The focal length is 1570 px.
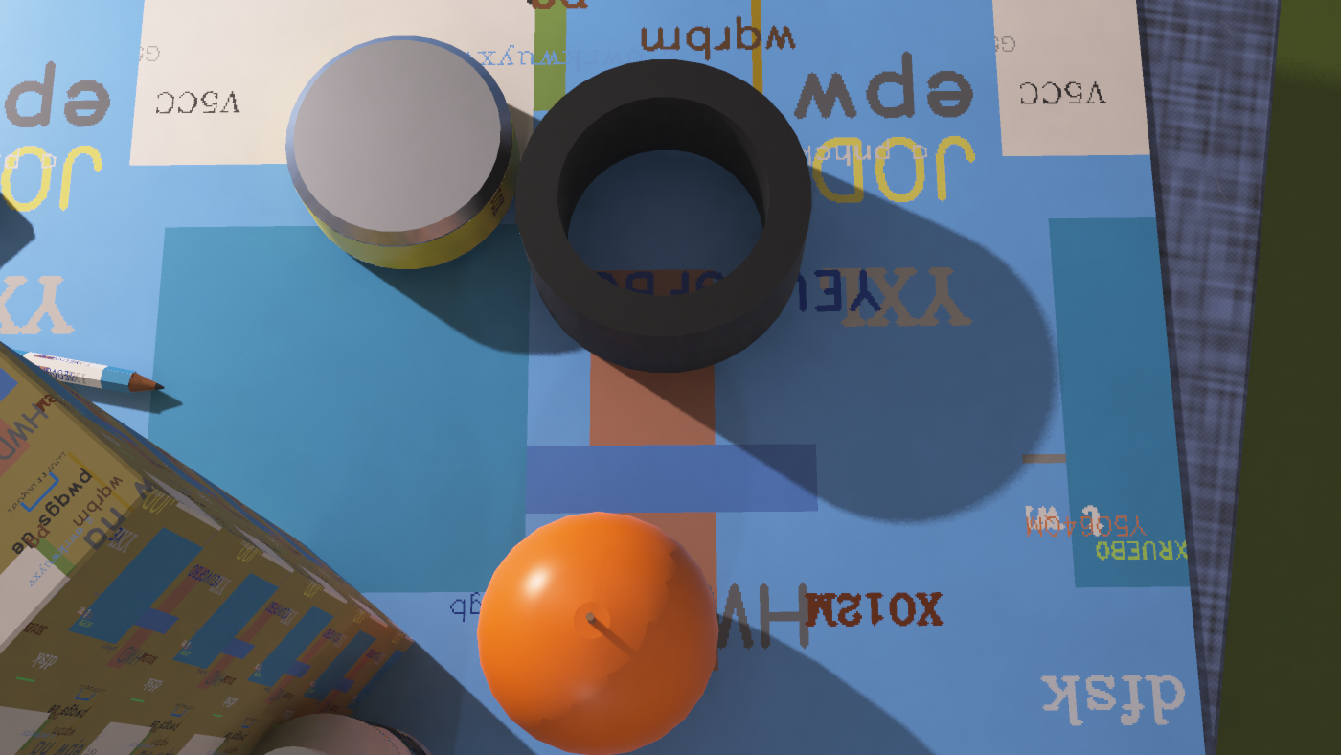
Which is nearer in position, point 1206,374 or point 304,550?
point 304,550

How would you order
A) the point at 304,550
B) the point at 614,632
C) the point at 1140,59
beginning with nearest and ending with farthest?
the point at 614,632 < the point at 304,550 < the point at 1140,59

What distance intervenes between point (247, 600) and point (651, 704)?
0.161 m

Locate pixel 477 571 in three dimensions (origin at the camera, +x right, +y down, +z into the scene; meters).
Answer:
(-0.071, 0.071, 0.575)

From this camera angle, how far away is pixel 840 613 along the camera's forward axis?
22.42 inches

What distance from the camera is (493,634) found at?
50.8 centimetres

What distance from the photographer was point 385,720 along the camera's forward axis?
562 mm

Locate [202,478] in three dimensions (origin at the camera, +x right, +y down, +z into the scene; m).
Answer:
(-0.133, 0.029, 0.446)

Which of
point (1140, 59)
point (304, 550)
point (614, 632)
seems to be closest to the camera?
point (614, 632)

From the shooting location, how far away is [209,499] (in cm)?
38.5

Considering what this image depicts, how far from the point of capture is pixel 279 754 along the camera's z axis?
1.455 ft

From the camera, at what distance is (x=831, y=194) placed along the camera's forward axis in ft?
2.007

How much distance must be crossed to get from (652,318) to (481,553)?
110 mm

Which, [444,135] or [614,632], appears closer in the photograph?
[614,632]

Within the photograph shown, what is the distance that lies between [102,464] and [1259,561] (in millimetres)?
1197

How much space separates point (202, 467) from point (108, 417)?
222mm

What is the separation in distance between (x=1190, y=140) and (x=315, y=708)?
39.2cm

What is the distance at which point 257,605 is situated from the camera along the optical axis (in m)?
0.390

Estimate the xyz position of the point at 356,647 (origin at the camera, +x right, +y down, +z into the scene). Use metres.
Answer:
(-0.100, 0.086, 0.503)

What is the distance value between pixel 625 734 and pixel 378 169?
0.226 meters

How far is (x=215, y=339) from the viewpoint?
1.968 feet

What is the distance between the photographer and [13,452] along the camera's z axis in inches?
11.61
